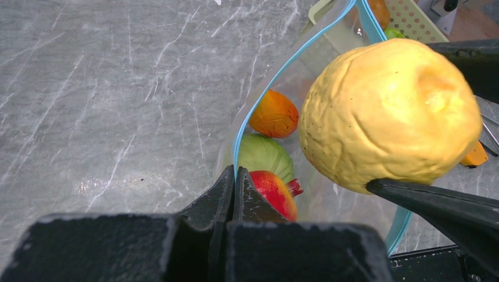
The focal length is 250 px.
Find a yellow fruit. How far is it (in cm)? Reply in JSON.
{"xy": [390, 120], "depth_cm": 9.7}
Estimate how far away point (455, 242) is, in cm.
11.2
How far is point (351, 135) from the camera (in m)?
0.107
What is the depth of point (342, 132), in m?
0.111
